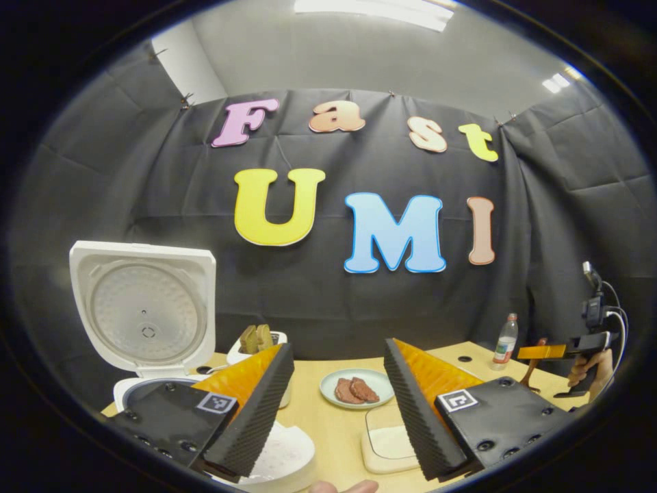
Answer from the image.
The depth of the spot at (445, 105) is 0.833 m.
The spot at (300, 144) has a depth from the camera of 0.827 m.
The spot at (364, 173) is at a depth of 0.805 m.
